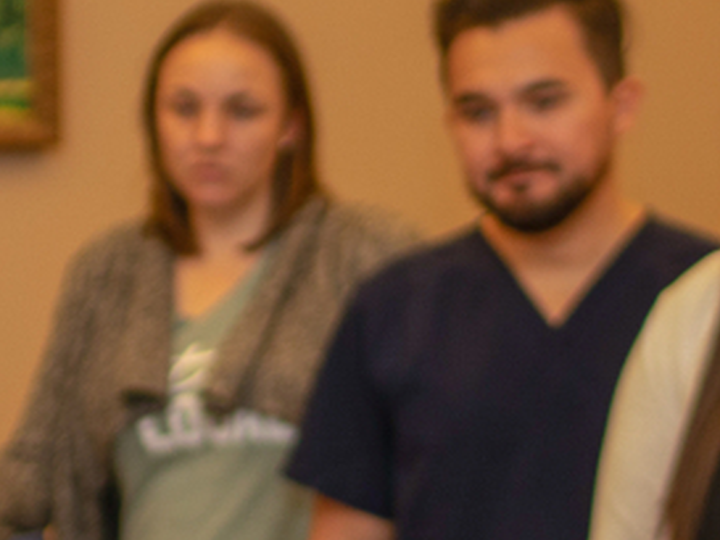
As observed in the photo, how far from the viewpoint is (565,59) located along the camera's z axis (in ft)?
7.27

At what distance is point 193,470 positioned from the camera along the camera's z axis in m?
2.50

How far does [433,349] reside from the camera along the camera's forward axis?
84.8 inches

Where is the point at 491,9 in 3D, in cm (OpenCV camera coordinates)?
(14, -28, 225)

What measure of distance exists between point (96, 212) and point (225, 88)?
989 millimetres

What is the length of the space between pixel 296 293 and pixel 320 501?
1.08ft

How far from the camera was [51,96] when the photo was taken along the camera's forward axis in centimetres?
344

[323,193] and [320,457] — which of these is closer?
[320,457]

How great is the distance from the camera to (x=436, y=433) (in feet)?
6.93

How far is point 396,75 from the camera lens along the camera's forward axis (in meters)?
3.80

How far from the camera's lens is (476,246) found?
2.21 m

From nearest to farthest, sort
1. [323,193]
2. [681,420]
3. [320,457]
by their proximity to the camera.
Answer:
[681,420], [320,457], [323,193]

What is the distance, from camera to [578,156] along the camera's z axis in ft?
7.11

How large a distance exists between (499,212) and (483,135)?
9 centimetres

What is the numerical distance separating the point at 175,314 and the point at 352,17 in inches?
50.8

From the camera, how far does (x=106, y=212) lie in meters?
3.53

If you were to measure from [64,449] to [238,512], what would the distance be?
0.26m

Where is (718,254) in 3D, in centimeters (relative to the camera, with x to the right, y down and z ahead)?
(34, -2, 200)

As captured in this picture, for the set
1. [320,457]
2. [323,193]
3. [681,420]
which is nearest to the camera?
[681,420]

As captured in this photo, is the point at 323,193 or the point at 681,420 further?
the point at 323,193

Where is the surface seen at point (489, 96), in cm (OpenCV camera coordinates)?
(14, -18, 222)

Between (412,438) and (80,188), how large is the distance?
1480mm
